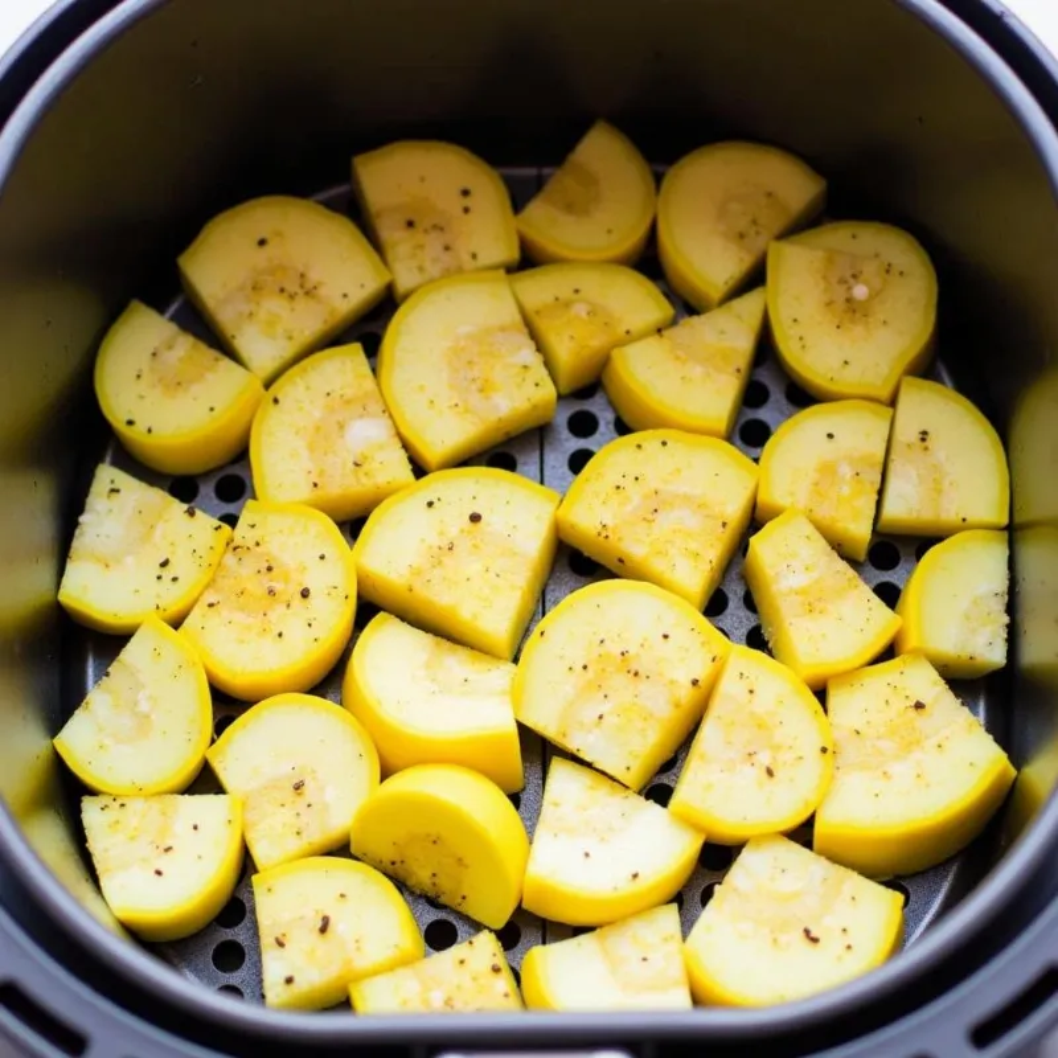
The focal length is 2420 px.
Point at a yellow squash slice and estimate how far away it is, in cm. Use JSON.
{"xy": [905, 771], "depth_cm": 51.6}
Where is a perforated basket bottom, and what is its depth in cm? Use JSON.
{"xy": [548, 466], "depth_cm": 56.5}
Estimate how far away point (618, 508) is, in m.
0.543
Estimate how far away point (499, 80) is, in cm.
56.6
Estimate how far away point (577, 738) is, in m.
0.523
